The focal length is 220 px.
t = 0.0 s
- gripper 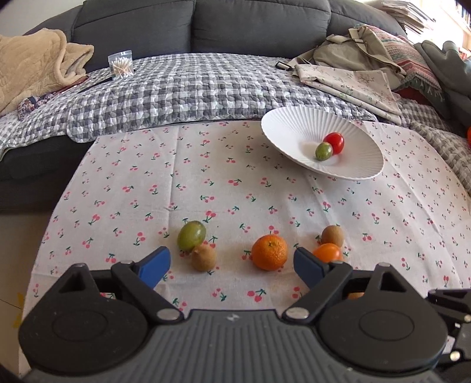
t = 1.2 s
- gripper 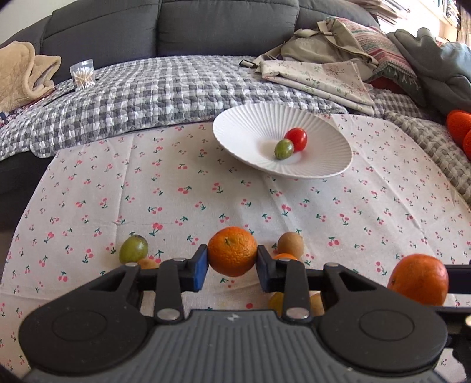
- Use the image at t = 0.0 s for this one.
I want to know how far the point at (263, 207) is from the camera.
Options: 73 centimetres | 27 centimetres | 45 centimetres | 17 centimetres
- 27 centimetres
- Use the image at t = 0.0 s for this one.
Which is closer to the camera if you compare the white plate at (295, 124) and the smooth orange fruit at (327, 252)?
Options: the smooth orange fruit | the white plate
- the smooth orange fruit
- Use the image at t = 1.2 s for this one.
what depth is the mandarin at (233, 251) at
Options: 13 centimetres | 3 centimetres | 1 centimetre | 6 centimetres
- 13 centimetres
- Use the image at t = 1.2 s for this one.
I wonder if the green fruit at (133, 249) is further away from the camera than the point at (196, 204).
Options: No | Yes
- No
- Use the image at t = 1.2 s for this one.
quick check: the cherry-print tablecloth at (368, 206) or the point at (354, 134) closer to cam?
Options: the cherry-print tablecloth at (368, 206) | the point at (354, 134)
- the cherry-print tablecloth at (368, 206)
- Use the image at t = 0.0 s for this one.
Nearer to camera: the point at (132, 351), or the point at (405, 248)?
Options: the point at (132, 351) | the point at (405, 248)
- the point at (132, 351)
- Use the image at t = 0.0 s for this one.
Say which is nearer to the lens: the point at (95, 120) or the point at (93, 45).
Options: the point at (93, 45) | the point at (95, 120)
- the point at (95, 120)
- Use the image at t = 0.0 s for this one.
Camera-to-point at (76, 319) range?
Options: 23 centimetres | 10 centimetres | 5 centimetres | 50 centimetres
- 5 centimetres
